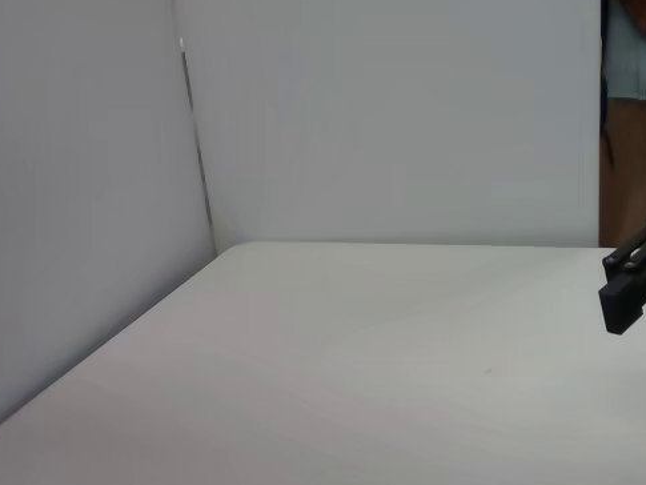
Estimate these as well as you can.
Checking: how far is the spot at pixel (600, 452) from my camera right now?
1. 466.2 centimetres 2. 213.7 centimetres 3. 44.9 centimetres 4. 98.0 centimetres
3
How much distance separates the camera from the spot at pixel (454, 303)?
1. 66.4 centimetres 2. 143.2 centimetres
1
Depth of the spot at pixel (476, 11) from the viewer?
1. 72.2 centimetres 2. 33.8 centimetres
1
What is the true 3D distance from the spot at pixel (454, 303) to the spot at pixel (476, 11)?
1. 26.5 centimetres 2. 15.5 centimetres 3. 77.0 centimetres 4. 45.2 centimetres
1
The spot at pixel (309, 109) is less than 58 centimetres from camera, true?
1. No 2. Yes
1
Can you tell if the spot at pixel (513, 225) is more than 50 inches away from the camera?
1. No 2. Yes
1
